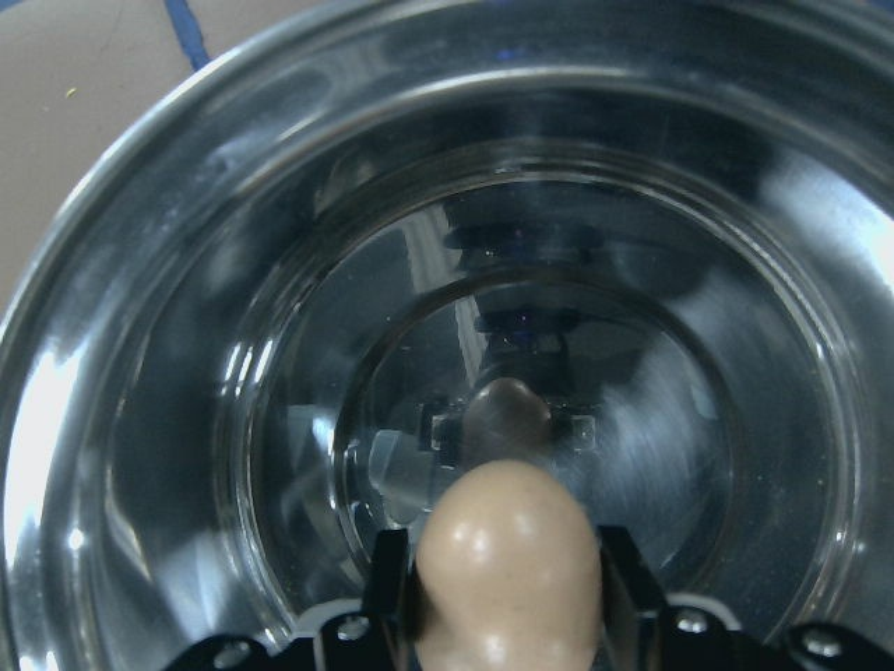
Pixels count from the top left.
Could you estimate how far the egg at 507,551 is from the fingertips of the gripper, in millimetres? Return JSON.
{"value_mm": 31}
